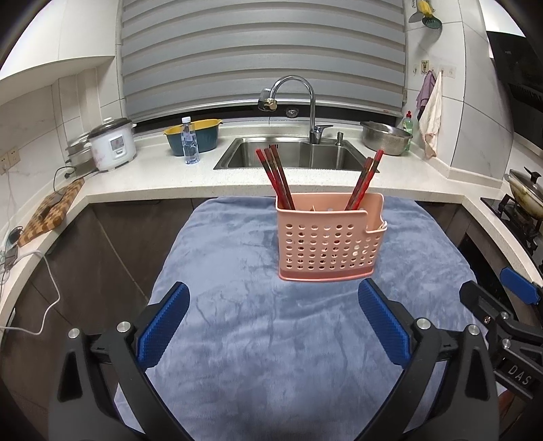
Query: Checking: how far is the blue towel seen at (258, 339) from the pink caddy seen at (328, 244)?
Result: Roughly 18.3 centimeters.
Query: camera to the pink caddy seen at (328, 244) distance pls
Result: Roughly 31.8 centimeters.
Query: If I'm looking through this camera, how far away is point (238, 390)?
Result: Roughly 20.6 centimeters.
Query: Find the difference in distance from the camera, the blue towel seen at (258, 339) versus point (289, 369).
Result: Roughly 3.9 centimeters.
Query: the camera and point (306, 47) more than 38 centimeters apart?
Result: Yes.
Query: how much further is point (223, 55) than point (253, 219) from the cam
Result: Roughly 27.8 centimeters.
